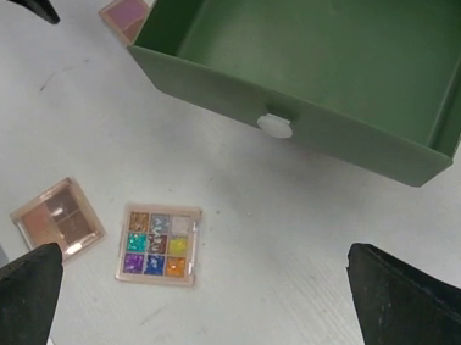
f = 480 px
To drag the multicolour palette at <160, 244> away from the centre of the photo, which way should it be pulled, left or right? left
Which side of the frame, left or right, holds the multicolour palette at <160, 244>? left
